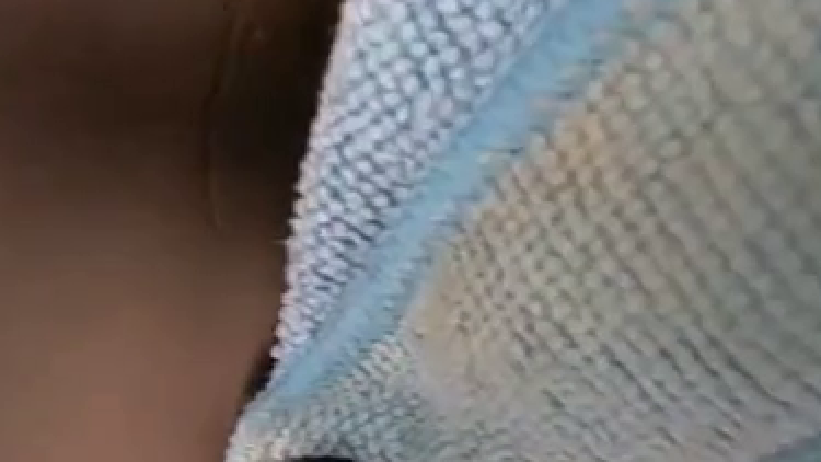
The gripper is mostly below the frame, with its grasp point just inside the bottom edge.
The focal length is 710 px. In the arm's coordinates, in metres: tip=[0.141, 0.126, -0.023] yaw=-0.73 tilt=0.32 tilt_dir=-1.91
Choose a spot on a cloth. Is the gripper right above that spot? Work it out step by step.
Cloth: at (754, 224)
Spot straight below the gripper: (579, 444)
Error right in the picture ≈ 0.006 m
Error up in the picture ≈ 0.054 m
Picture right, in the arm's axes = (cos(yaw), sin(yaw)) = (cos(-0.73), sin(-0.73)) = (0.745, -0.667)
Picture up, in the arm's axes = (-sin(yaw), cos(yaw)) = (0.667, 0.745)
Move = error right × picture right + error up × picture up = 0.006 × (0.745, -0.667) + 0.054 × (0.667, 0.745) = (0.040, 0.036) m
Target = tip + move = (0.141, 0.126) + (0.040, 0.036) = (0.181, 0.162) m
Length of the move = √(0.040² + 0.036²) = 0.054 m
Lined up (within 0.02 m)? 0.054 ≥ 0.02, so no
